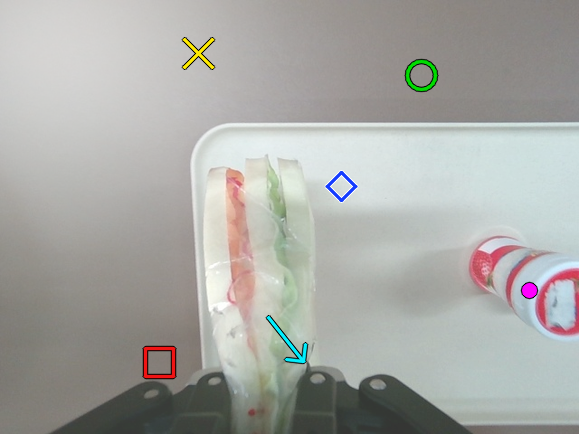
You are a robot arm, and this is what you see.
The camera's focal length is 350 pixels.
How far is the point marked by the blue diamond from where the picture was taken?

11.3 in

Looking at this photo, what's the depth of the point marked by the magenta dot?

8.7 in

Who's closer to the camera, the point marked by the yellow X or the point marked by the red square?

the point marked by the yellow X

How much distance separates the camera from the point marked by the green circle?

10.8 in

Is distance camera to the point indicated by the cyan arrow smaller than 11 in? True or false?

true

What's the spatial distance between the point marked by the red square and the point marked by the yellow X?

10.5 in

